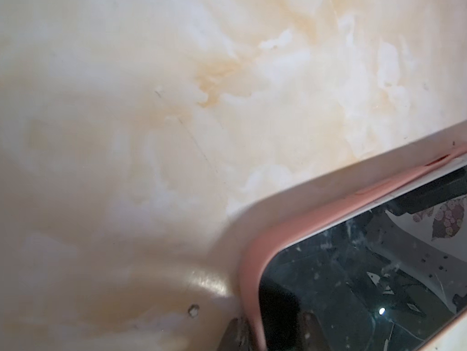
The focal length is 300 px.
(1) the pink phone case @ 250,280 relative to the jaws, all three axes please
I need it in centimetres. Answer in JSON. Use signs: + is right and up and forward.
Solution: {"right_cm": -0.5, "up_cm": 1.7, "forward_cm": 0.5}
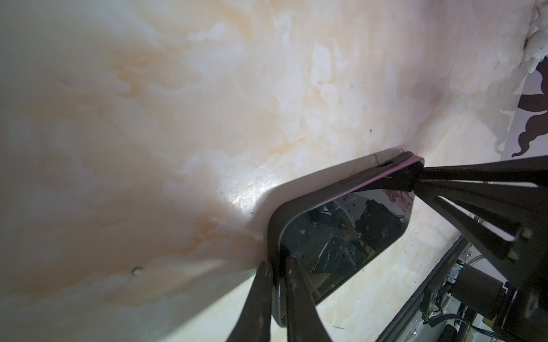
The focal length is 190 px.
(2) the case @ 274,225 relative to the jaws, all three axes please
I need it in centimetres. Answer in JSON. Positive means right and up and forward.
Solution: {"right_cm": 0.0, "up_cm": 2.1, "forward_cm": 0.9}
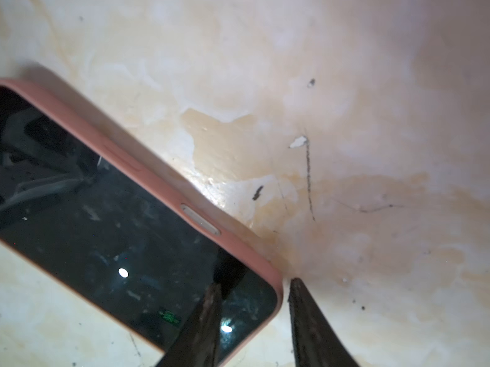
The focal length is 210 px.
(3) the pink phone case @ 146,176 relative to the jaws, all three axes please
I need it in centimetres. Answer in JSON. Positive means right and up and forward.
Solution: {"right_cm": -4.5, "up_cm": 4.6, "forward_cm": 1.8}
